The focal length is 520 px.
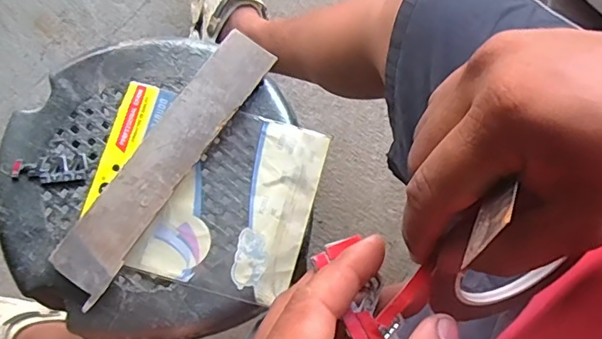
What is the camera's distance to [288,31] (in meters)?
0.756

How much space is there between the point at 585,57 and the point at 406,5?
340 millimetres

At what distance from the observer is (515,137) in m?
0.193

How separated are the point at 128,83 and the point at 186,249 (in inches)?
7.23

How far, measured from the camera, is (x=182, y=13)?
101.1 centimetres

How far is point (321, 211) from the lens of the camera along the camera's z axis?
0.940m

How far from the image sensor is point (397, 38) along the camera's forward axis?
0.524 m

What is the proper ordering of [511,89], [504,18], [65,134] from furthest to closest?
1. [65,134]
2. [504,18]
3. [511,89]

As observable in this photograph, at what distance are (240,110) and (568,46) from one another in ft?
1.231

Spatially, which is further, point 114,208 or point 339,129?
point 339,129

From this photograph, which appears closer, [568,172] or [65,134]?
[568,172]

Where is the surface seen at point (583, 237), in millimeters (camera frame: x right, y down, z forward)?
(110, 26, 202)

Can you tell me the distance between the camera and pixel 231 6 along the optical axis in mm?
878

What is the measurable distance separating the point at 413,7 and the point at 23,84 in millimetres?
791

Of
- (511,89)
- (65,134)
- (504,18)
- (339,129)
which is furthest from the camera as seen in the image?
(339,129)

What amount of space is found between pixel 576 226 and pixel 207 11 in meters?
0.805

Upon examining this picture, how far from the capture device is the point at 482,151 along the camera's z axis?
0.651 ft

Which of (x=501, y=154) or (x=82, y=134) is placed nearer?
(x=501, y=154)

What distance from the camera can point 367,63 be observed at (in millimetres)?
615

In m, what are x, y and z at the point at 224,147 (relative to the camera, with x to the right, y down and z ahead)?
(-0.079, -0.022, 0.535)

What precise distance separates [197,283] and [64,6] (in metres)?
0.751

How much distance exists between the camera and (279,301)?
0.795 feet

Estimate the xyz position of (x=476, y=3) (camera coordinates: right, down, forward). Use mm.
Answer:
(164, -156, 487)
